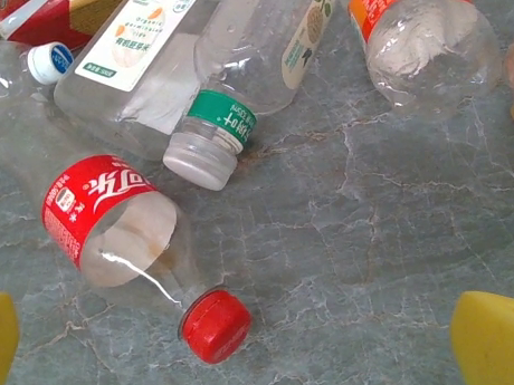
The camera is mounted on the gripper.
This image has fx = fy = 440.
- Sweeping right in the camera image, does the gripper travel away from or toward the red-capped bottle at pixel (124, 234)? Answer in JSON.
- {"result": "away from"}
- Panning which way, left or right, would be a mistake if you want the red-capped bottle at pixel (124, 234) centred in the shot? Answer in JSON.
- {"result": "right"}
